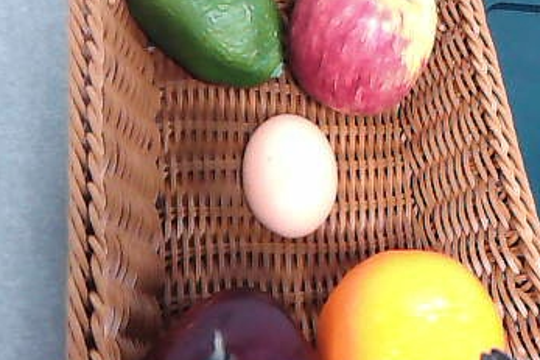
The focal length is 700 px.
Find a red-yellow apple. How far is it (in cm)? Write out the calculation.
Pixel: (364, 10)
Edges: (296, 3), (423, 63)
Size in the image = sqrt((423 - 296)^2 + (63 - 3)^2) = 140 px
True size: about 6.6 cm
Depth = focal length * true size / size in the image = 700 * 6.6 / 140 = 33.0 cm
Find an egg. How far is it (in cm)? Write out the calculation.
Pixel: (288, 164)
Edges: (290, 114), (290, 237)
Size in the image = 237 - 114 = 123 px
True size: about 5.8 cm
Depth = focal length * true size / size in the image = 700 * 5.8 / 123 = 33.0 cm
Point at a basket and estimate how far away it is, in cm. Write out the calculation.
Pixel: (164, 234)
Edges: (68, 168), (512, 129)
Size in the image = sqrt((512 - 68)^2 + (168 - 129)^2) = 446 px
True size: about 19.8 cm
Depth = focal length * true size / size in the image = 700 * 19.8 / 446 = 31.1 cm
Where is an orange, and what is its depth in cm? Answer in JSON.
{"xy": [410, 321], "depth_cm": 27.7}
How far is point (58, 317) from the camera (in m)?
0.31
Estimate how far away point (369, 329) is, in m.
0.28
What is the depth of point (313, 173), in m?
0.31
